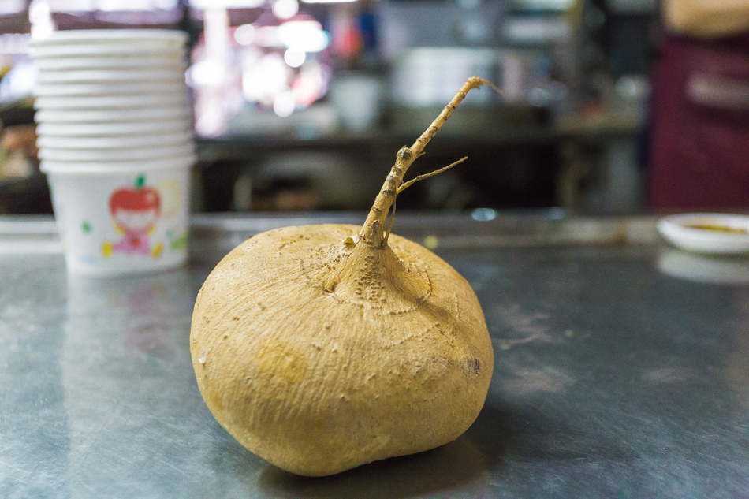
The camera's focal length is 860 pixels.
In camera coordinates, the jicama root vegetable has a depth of 332 mm.
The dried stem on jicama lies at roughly 339 mm from the camera.
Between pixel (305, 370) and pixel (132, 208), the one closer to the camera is pixel (305, 370).
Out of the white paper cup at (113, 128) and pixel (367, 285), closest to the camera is pixel (367, 285).
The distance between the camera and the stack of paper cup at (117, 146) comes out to 528 mm.
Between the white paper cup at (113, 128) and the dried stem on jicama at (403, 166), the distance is 257 mm.
